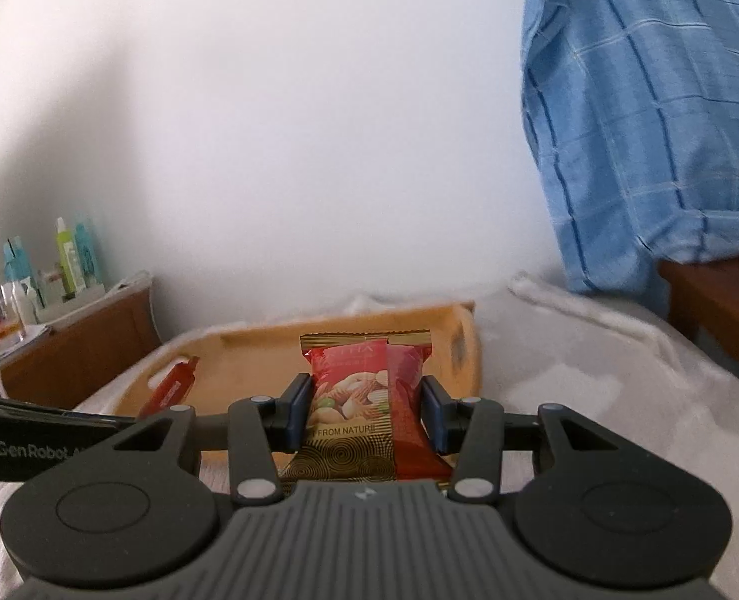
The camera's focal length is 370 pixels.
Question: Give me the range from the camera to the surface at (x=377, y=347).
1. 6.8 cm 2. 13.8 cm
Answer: 2.

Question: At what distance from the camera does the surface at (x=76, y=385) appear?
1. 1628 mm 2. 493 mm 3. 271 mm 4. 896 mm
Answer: 2.

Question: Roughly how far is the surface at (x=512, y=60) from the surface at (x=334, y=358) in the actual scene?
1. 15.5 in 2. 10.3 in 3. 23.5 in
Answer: 3.

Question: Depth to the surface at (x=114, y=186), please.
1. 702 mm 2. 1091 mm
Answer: 1.

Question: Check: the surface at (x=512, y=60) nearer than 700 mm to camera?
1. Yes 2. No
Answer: 1.

